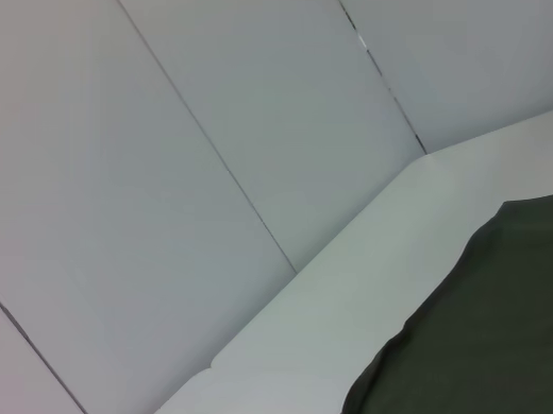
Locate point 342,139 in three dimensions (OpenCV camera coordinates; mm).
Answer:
(118, -120, 1149)

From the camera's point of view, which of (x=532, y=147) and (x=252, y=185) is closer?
(x=532, y=147)

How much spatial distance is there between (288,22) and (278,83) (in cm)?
11.0

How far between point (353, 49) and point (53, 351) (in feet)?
2.376

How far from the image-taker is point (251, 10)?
3.502 feet

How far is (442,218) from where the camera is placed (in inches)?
34.19

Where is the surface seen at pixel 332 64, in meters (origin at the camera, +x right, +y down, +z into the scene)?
(0.099, -0.253, 1.150)

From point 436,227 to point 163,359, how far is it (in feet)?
1.392

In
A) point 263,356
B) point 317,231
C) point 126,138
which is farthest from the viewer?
point 317,231

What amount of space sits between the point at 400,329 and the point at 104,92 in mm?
532

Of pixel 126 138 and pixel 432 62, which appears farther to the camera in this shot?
pixel 432 62

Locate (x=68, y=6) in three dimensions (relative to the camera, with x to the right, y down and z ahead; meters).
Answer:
(-0.285, -0.275, 0.897)

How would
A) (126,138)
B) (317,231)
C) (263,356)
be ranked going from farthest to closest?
1. (317,231)
2. (126,138)
3. (263,356)

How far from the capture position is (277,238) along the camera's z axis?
105.1 cm

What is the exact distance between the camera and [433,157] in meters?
1.168

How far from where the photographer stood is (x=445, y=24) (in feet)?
3.444

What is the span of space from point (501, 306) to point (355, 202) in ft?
1.915

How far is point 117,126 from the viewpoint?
36.18 inches

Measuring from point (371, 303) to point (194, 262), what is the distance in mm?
312

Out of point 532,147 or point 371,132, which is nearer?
point 532,147

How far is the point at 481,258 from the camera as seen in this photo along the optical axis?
2.241ft

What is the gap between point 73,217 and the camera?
0.869 metres

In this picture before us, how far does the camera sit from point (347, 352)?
685mm
